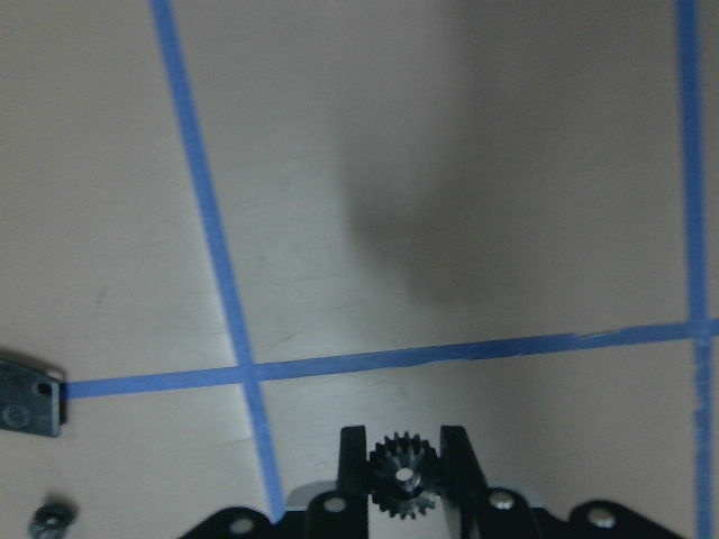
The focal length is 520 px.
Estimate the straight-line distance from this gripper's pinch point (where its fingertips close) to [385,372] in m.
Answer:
0.095

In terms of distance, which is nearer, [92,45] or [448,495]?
[448,495]

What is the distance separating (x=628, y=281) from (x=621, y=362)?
0.134ft

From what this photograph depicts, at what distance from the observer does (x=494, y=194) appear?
0.765ft

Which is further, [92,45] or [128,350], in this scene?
[128,350]

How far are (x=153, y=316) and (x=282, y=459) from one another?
3.85 inches

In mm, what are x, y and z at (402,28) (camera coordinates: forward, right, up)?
(216, 16, 100)

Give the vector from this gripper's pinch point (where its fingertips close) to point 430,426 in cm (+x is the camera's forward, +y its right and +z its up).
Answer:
(10.2, 2.2, -2.1)

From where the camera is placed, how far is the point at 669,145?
22.7 cm

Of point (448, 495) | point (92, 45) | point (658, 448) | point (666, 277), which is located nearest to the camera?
point (448, 495)

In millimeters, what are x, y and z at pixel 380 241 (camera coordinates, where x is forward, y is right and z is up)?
(239, 7, 12)

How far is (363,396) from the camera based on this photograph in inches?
10.18

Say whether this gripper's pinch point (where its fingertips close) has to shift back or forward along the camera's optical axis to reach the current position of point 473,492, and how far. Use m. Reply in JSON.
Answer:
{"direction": "back", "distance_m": 0.042}

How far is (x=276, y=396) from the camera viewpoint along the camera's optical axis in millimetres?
259

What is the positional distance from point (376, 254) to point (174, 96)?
11.2 cm

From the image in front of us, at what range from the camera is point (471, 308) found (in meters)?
0.247

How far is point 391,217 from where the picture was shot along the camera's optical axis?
9.29 inches

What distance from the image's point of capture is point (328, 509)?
0.364ft

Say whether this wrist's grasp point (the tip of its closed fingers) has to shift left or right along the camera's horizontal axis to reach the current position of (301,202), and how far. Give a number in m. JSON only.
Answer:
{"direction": "left", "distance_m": 0.040}

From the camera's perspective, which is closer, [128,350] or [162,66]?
[162,66]

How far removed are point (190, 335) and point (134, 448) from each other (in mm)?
71

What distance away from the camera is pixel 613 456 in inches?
10.46

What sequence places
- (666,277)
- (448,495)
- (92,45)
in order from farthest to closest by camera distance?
(666,277) → (92,45) → (448,495)

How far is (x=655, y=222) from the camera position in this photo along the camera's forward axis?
0.235 m

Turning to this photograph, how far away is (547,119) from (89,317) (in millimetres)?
230

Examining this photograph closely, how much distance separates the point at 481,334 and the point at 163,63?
0.187 meters

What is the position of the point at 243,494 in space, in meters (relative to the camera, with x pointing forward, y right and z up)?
(0.273, -0.064, -0.119)
